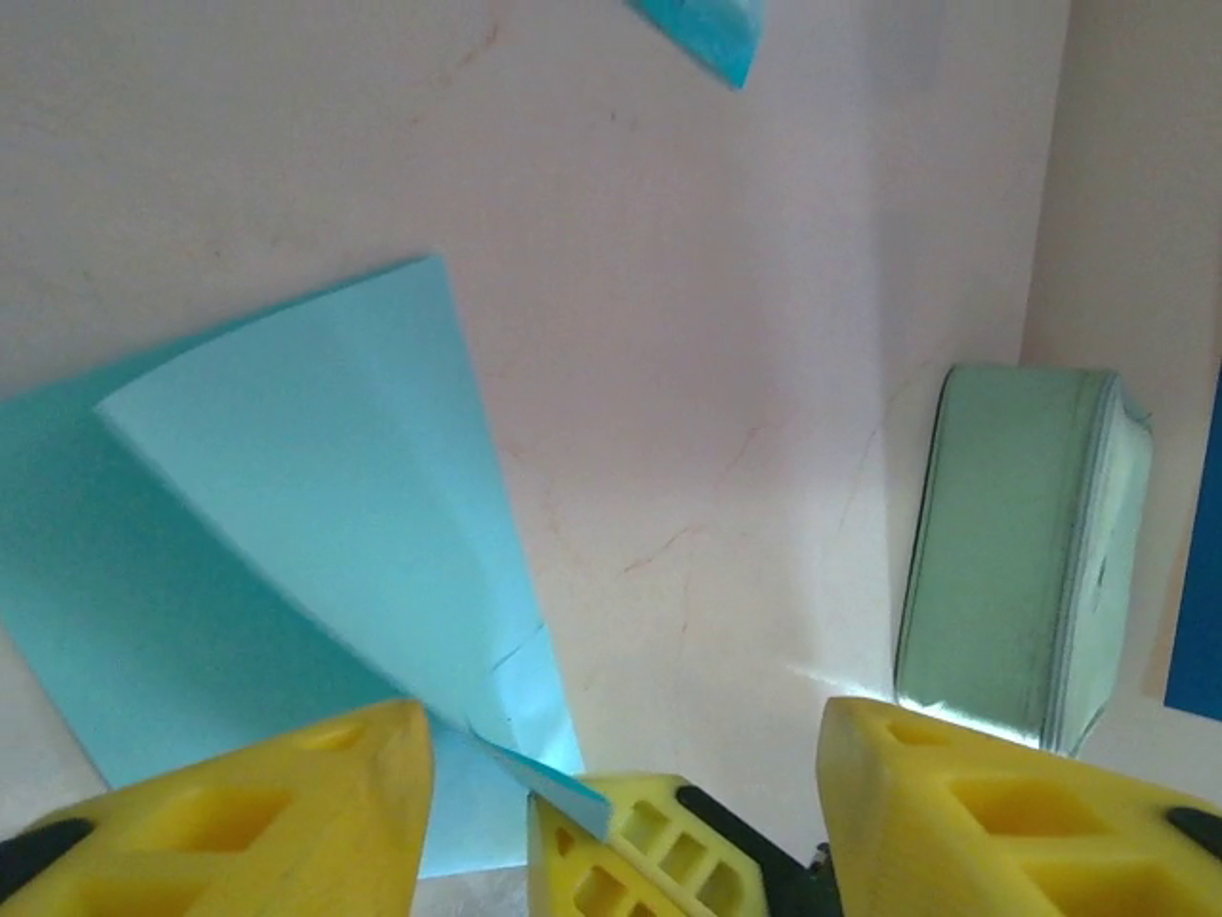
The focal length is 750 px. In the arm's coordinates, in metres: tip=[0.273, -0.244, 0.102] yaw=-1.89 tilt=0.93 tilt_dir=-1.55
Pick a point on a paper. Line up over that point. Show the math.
Paper: pixel (256, 549)
Where the gripper would land: (274, 590)
Offset right in the picture ≈ -0.003 m
Offset up in the picture ≈ 0.009 m
Picture right, in the arm's axes = (cos(yaw), sin(yaw)) = (cos(-1.89), sin(-1.89)) = (-0.314, -0.949)
Picture up, in the arm's axes = (-sin(yaw), cos(yaw)) = (0.949, -0.314)
Move = offset right * picture right + offset up * picture up = -0.003 * (-0.314, -0.949) + 0.009 * (0.949, -0.314) = (0.009, 0.000) m
Goal = tip + move = (0.273, -0.244) + (0.009, 0.000) = (0.282, -0.244) m
Length of the move = sqrt(0.009^2 + 0.000^2) = 0.009 m
Lined up to begin with (within 0.02 m)? 0.009 < 0.02, so yes
